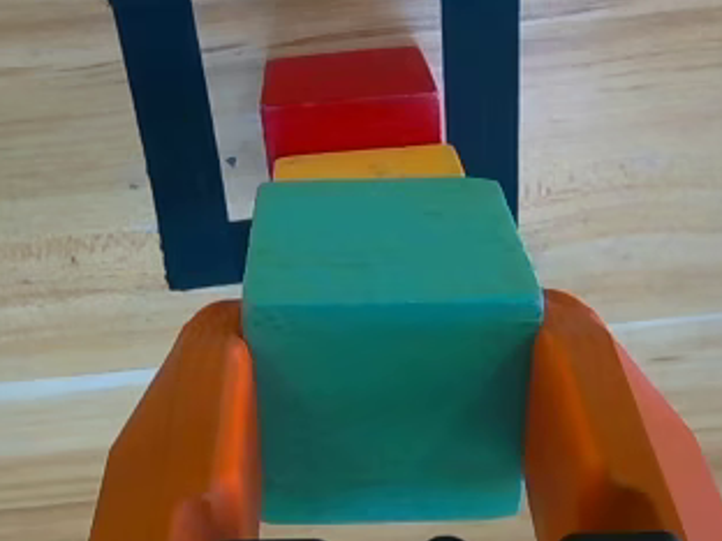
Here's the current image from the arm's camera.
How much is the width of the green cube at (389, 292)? 3.8 cm
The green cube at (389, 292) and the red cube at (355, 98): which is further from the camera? The red cube
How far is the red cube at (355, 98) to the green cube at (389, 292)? 8.9 cm
